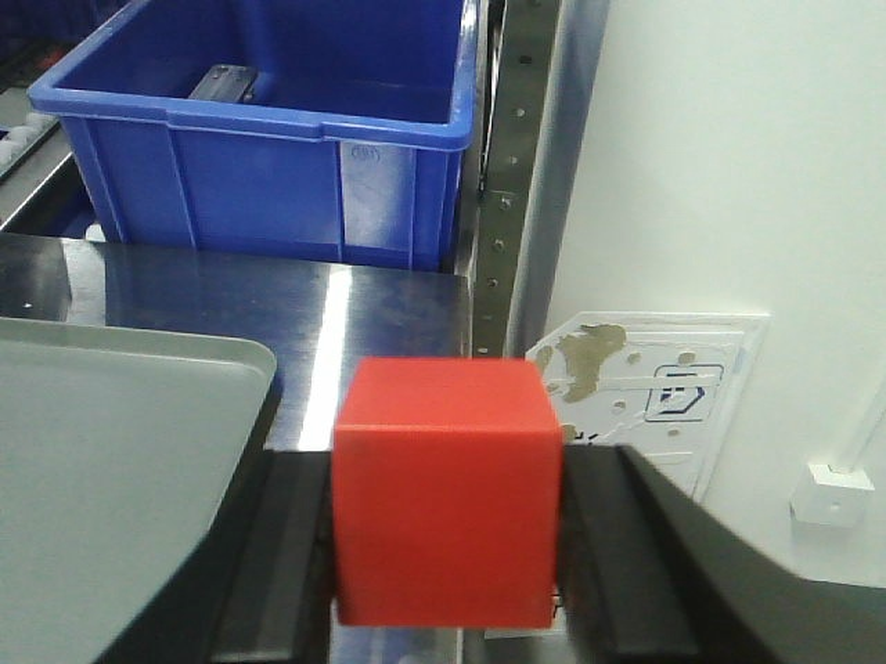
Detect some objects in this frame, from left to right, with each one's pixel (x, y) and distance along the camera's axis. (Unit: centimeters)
white plastic block: [24, 134], 81.2 cm
gray metal object: [32, 194], 67.5 cm
white plastic block: [38, 121], 84.9 cm
gray tray: [121, 450], 40.4 cm
gray metal object: [224, 83], 84.4 cm
gray metal object: [319, 320], 54.0 cm
blue plastic bin: [356, 130], 52.3 cm
gray metal object: [522, 62], 64.3 cm
gray metal object: [582, 25], 73.9 cm
white panel: [667, 388], 92.8 cm
white plastic block: [823, 495], 101.1 cm

